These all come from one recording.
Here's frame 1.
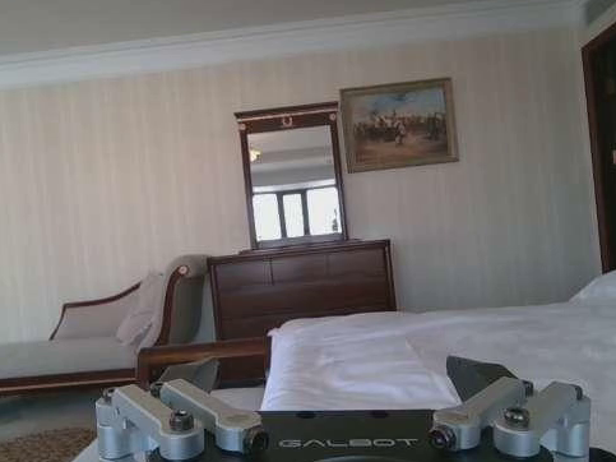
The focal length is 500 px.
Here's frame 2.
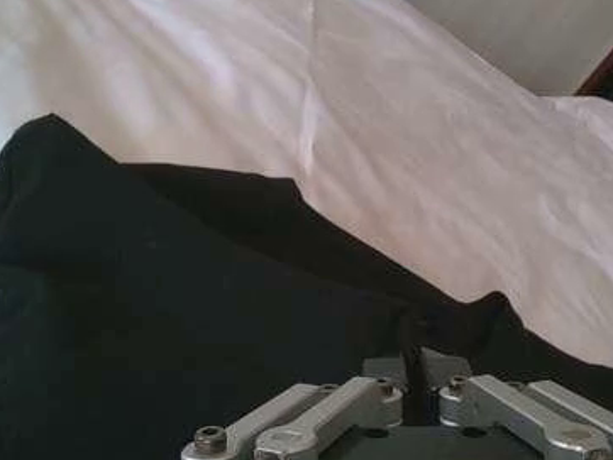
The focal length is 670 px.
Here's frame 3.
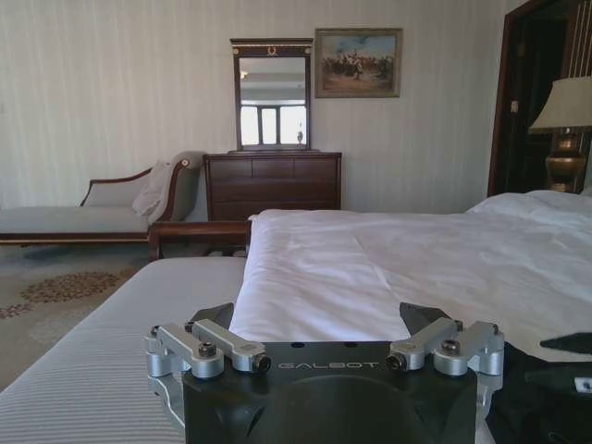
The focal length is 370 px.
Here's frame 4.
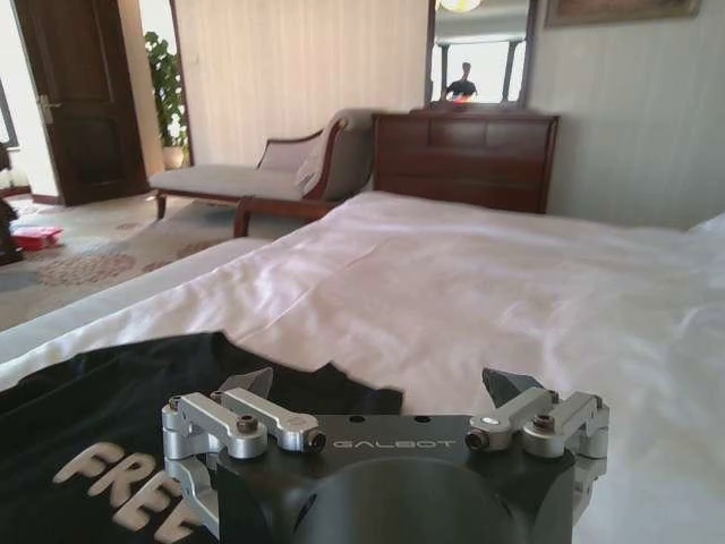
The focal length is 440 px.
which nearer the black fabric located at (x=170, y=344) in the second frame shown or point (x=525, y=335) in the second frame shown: the black fabric located at (x=170, y=344) in the second frame shown
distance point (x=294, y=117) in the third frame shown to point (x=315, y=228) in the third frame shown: 2.37 m
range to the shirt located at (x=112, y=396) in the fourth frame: 0.49 m
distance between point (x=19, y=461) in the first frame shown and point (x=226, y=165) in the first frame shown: 2.23 m
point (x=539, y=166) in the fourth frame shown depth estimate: 2.63 m
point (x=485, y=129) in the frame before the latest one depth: 3.56 m
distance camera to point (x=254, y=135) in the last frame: 3.99 m
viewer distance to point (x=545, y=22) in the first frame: 3.68 m
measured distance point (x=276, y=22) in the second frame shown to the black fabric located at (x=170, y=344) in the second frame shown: 0.47 m
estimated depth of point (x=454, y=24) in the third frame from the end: 3.29 m
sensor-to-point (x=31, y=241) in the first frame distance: 3.72 m
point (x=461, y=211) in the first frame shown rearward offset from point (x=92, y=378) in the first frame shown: 0.71 m
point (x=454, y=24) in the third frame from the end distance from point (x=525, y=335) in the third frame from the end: 3.11 m
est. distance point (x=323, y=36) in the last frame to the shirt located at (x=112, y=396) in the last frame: 3.56 m
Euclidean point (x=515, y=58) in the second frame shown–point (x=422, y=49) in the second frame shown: 2.68 m
